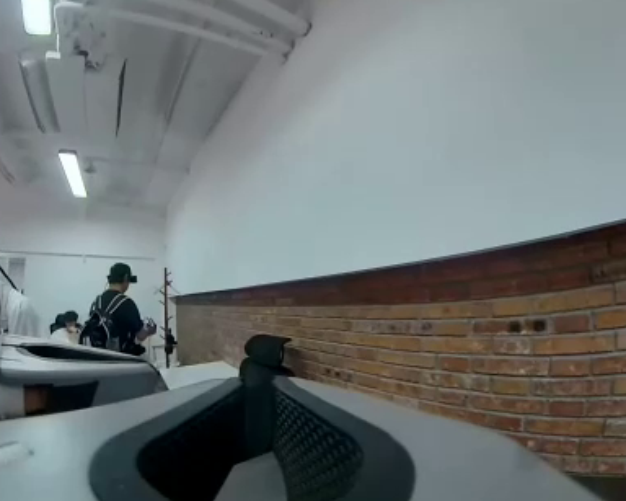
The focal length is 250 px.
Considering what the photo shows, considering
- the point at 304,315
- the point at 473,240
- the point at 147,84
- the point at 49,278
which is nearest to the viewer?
the point at 473,240

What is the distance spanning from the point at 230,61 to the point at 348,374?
7.175 ft

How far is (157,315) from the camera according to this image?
3431mm

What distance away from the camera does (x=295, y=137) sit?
3.966ft

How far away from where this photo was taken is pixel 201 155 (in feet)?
8.03

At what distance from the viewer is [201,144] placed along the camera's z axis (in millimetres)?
2443

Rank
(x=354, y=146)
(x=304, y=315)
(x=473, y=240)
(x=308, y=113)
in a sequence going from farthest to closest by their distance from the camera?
1. (x=304, y=315)
2. (x=308, y=113)
3. (x=354, y=146)
4. (x=473, y=240)

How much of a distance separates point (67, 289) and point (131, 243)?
4.238 ft

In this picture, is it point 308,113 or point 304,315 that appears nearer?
point 308,113

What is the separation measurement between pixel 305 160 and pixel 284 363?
3.745 feet

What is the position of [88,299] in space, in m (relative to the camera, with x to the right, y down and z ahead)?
(-3.429, 0.765, 2.780)

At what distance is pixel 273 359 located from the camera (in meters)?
1.18

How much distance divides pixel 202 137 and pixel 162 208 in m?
2.18

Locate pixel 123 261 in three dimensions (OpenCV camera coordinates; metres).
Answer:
(-3.065, 0.176, 3.241)

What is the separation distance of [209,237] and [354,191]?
1615 mm

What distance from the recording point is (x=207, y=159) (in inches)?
89.06

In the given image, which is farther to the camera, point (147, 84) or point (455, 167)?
point (147, 84)

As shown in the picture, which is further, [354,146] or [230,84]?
[230,84]

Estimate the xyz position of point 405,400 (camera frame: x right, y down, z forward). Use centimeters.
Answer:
(36.9, 56.0, 84.6)

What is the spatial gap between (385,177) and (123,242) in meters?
4.16

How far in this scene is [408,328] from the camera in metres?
0.88

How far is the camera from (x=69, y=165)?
5.792ft

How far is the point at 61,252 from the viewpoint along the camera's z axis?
2600 millimetres
